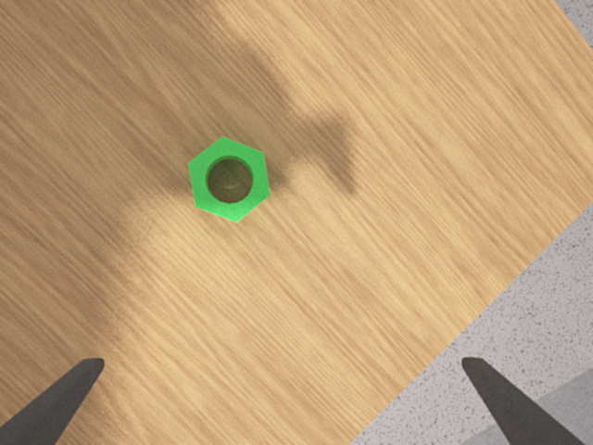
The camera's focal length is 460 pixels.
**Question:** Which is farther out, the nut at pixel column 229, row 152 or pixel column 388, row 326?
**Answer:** Pixel column 388, row 326

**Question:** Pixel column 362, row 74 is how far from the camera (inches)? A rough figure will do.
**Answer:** About 10 in

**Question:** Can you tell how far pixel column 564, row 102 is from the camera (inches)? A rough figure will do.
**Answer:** About 11 in

